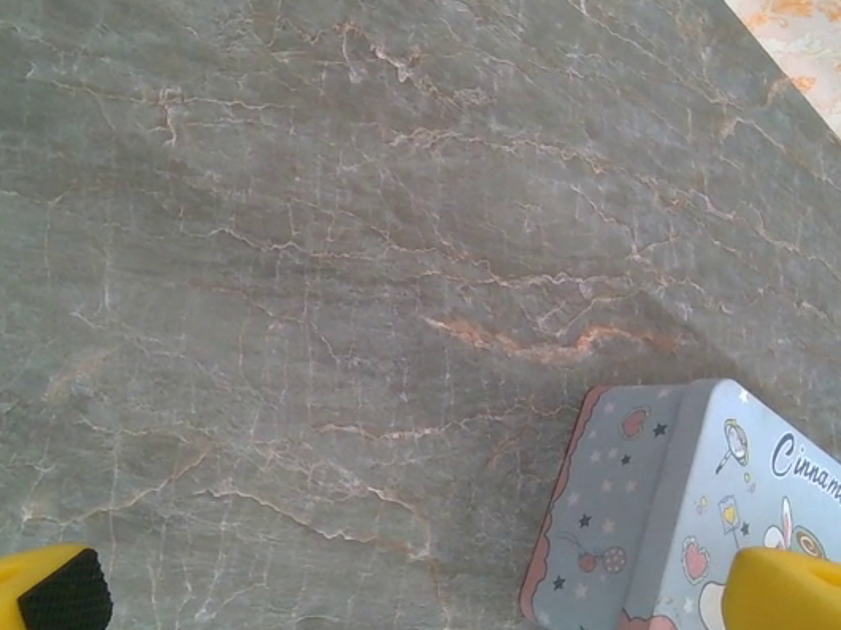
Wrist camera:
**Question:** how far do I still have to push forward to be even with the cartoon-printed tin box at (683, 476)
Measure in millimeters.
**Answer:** about 137 mm

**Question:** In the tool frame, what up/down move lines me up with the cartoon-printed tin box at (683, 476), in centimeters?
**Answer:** down 8.7 cm

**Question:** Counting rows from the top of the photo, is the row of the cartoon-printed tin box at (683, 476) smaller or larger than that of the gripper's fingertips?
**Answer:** smaller

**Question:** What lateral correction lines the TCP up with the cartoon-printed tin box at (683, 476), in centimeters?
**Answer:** right 11.0 cm

